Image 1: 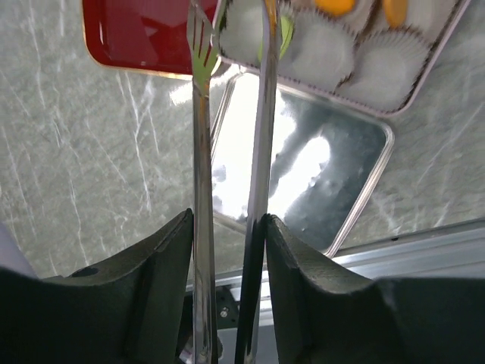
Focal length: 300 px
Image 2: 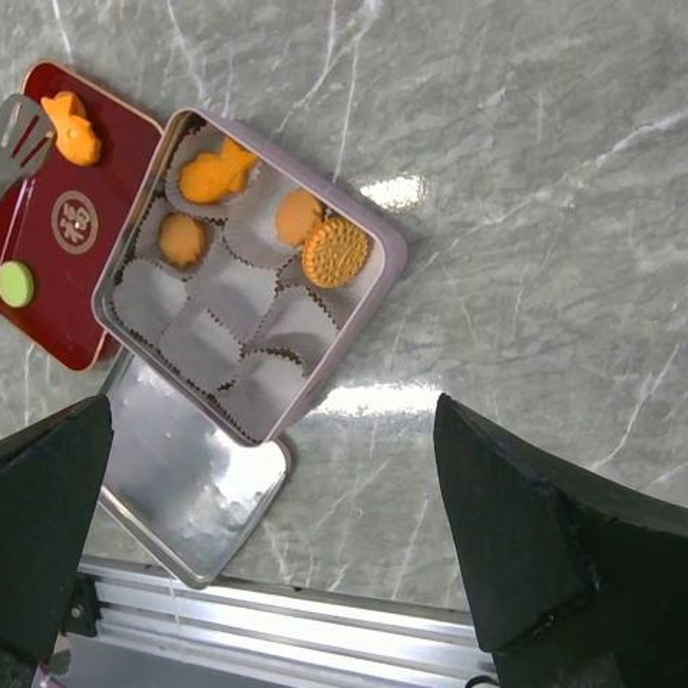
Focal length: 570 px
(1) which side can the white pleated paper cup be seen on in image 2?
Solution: left
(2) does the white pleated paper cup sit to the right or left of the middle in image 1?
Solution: right
